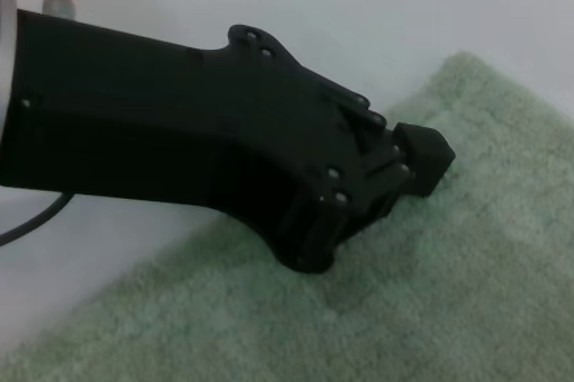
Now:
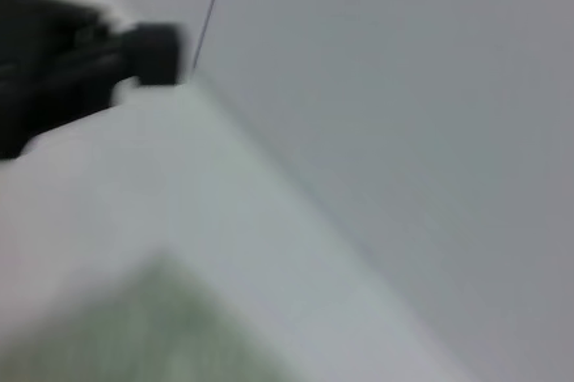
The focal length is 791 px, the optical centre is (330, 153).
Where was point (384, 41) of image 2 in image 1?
out of view
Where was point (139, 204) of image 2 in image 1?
[380, 0]
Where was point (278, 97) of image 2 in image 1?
out of view
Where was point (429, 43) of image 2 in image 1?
out of view
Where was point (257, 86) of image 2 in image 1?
out of view
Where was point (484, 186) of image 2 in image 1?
out of view
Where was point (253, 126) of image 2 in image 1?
out of view
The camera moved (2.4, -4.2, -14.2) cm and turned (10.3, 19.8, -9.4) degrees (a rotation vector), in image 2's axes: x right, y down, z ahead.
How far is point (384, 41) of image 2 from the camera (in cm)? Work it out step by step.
Same point in image 1: out of view, so can't triangulate
Depth: about 48.7 cm
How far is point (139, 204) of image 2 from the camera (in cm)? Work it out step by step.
Same point in image 1: (380, 0)
Lens distortion: small
Corrected for the turn = (380, 0) rotated by (-10.3, -19.8, 9.4) degrees = (116, 130)
Disparity in y = 130 - 204 = -74 px
Pixels from centre = 130 - 153 = -23 px
Depth = (focal length * move down - pixels from centre * move ahead) / disparity = (791 * (-4.2) - (-23) * (-14.2)) / (-74) = (-3322.2 - 326.6) / (-74) = -3648.8 / (-74) = 49.3 cm
